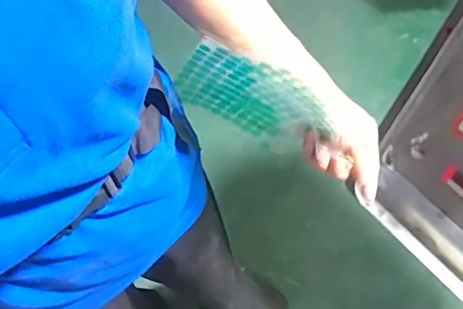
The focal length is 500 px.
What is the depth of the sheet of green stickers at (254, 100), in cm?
49.3
